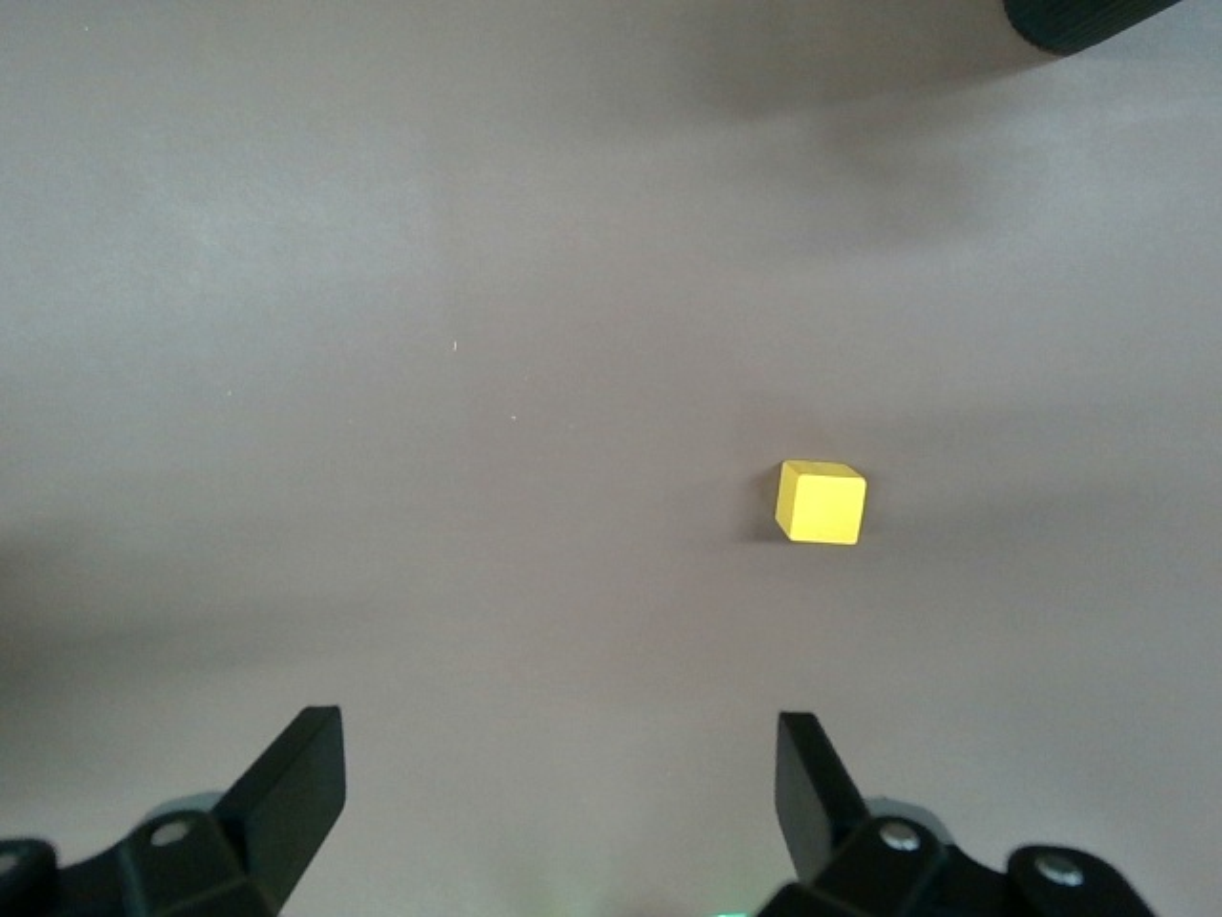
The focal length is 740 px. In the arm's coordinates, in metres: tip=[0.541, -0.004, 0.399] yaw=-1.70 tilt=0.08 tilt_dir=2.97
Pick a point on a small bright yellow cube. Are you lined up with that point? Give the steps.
Small bright yellow cube: at (821, 497)
Going straight down, the gripper lands at: (597, 440)
Gap right in the picture ≈ 0.154 m
Gap up in the picture ≈ -0.032 m
Picture right, in the arm's axes = (cos(yaw), sin(yaw)) = (cos(-1.70), sin(-1.70)) = (-0.129, -0.992)
Picture up, in the arm's axes = (-sin(yaw), cos(yaw)) = (0.992, -0.129)
Move = gap right × picture right + gap up × picture up = 0.154 × (-0.129, -0.992) + (-0.032) × (0.992, -0.129) = (-0.052, -0.149) m
Goal = tip + move = (0.541, -0.004) + (-0.052, -0.149) = (0.489, -0.153) m
Length of the move = √((-0.052)² + (-0.149)²) = 0.158 m
Lined up (within 0.02 m)? 0.158 ≥ 0.02, so no
